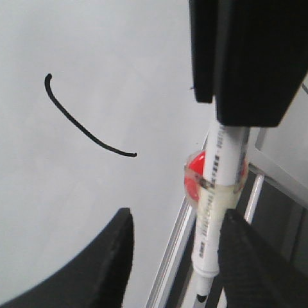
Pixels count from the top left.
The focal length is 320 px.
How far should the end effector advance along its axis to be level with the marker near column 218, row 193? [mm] 6
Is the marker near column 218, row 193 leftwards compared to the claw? No.
